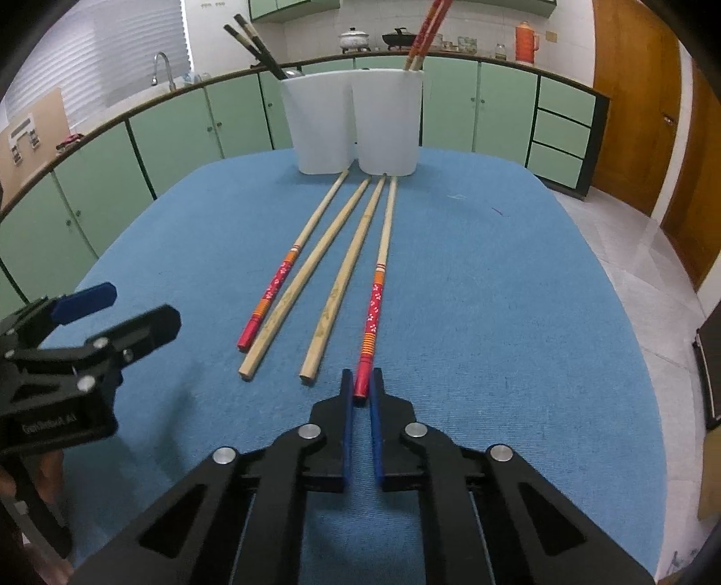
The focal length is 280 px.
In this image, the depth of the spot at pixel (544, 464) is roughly 9 cm.
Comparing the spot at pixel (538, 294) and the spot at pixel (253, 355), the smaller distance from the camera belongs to the spot at pixel (253, 355).
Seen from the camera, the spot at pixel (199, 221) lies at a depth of 26 cm.
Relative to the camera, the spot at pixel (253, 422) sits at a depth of 12 cm.
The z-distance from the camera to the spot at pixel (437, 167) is 30 cm.
